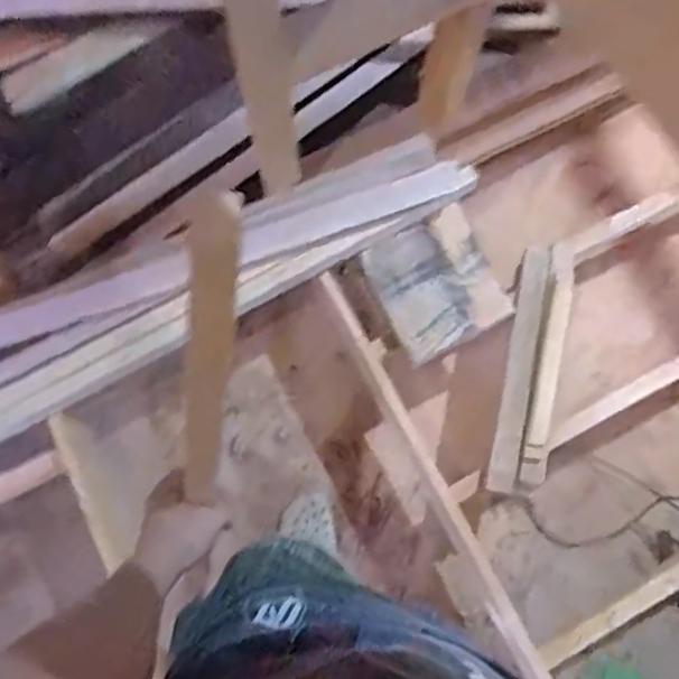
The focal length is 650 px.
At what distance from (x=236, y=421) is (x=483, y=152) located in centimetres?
77.2

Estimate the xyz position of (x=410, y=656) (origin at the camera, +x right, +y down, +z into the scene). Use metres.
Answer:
(0.043, 0.192, 0.394)

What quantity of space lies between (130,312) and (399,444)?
2.061 ft

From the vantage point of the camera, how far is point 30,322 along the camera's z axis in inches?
47.95

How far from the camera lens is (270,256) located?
1135mm

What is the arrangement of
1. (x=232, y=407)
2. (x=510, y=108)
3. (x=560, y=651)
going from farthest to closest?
(x=232, y=407) > (x=510, y=108) > (x=560, y=651)

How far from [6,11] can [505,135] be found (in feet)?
3.27

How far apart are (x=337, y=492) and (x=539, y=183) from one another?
2.735 feet

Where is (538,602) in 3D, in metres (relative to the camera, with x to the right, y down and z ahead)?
(0.409, 0.541, 1.333)

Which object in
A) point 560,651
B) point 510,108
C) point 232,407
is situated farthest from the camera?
point 232,407

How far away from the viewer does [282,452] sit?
1405 mm

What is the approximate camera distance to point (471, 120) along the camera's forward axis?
1237 millimetres

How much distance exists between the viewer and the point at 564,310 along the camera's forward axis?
3.977 feet

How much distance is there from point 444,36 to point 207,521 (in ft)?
3.04

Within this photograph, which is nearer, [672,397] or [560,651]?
[560,651]

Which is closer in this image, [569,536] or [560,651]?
[560,651]

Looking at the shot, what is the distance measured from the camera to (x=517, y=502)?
1386mm

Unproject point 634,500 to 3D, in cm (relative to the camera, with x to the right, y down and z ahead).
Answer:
(61.1, 33.3, 134.1)

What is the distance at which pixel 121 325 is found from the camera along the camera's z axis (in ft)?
3.80

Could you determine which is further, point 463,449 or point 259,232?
point 463,449

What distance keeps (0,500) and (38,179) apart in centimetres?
73.8

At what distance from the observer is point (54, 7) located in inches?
49.89

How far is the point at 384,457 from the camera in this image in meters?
1.39
